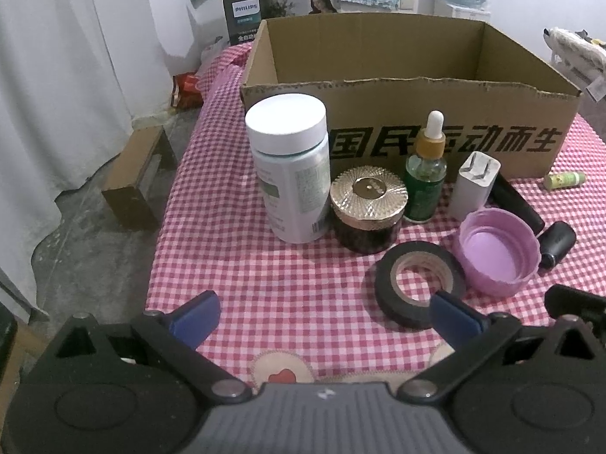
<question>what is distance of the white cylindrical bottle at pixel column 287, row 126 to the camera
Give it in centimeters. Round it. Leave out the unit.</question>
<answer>19</answer>
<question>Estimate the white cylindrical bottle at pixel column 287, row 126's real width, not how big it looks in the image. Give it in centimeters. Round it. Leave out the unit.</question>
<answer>5</answer>
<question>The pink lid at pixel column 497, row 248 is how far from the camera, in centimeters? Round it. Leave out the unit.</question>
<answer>24</answer>
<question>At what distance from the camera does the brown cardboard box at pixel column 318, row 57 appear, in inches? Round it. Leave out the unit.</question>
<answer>16</answer>
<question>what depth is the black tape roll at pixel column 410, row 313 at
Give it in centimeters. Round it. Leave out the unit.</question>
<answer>20</answer>
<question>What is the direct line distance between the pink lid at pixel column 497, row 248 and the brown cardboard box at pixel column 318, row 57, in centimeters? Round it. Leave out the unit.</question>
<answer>32</answer>
